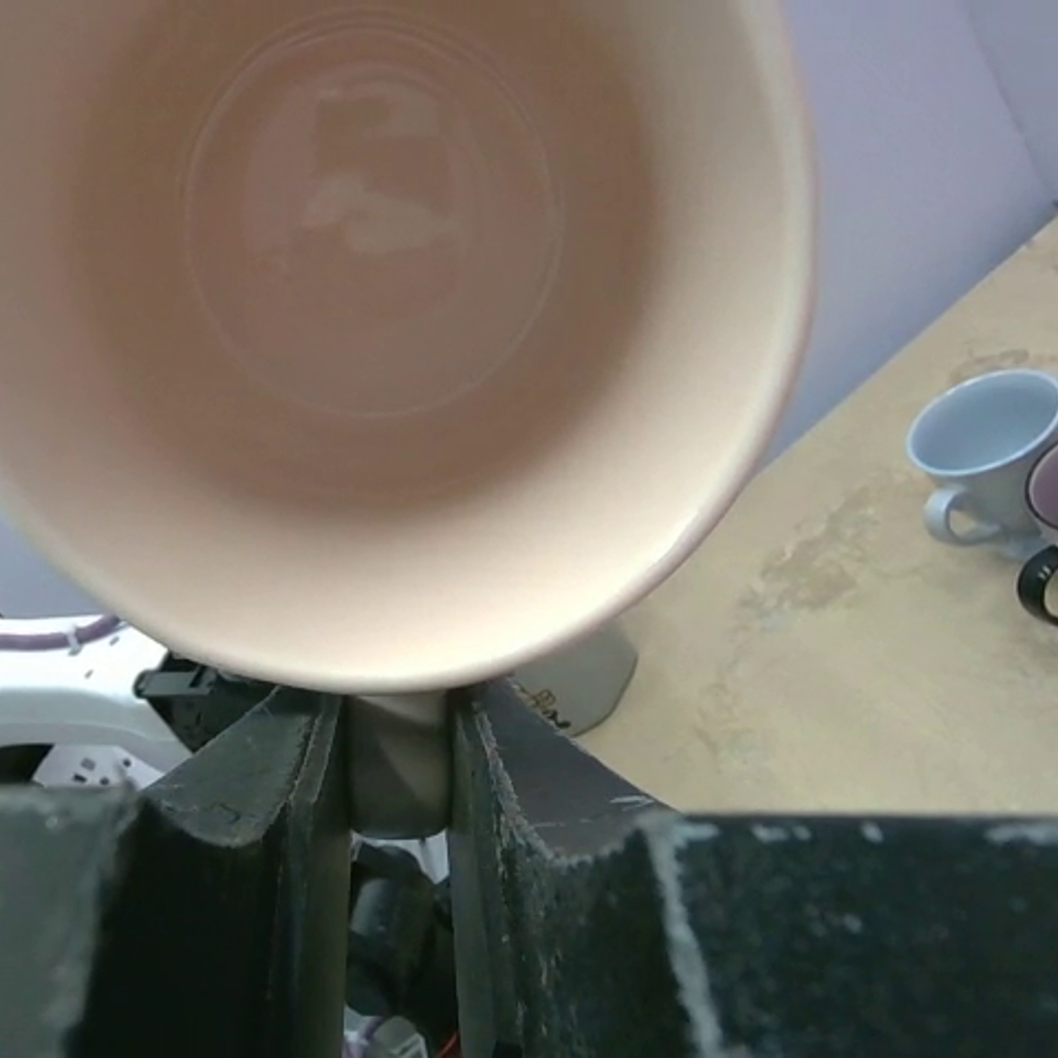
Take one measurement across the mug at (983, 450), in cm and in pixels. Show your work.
Real size ~ 11.0 cm
Opposite edges: (961, 544), (1003, 371)
Size in pixels = sqrt((1003 - 961)**2 + (544 - 371)**2) = 178 px
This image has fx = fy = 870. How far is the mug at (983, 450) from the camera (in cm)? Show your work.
Distance from the camera = focal length * real size / size in pixels = 870 * 11.0 / 178 = 53.8 cm
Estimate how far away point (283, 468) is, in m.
0.12
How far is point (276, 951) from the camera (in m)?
0.06
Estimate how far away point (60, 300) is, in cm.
10.3
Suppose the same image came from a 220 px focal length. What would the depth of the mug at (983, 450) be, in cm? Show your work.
Distance from the camera = focal length * real size / size in pixels = 220 * 11.0 / 178 = 13.6 cm
